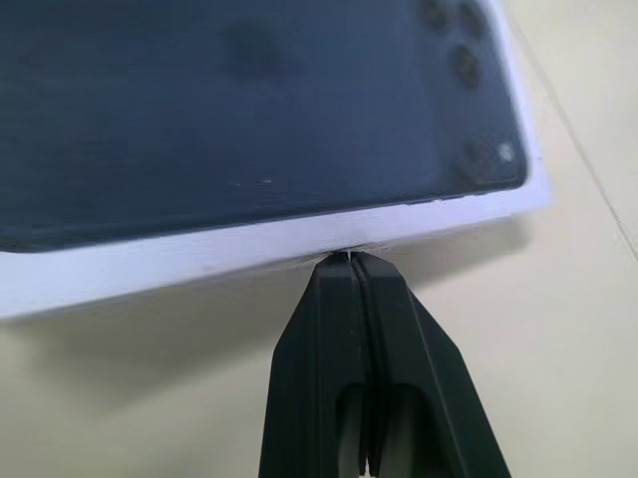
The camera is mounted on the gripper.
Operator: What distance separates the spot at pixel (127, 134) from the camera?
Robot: 8.2 centimetres
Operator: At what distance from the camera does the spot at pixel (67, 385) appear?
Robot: 9.8 centimetres
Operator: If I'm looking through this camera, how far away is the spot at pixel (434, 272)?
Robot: 15.3 centimetres
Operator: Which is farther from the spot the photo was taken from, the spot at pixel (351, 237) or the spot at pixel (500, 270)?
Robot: the spot at pixel (500, 270)
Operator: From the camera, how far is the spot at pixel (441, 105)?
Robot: 12.8 centimetres
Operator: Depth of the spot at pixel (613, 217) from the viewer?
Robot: 21.5 centimetres
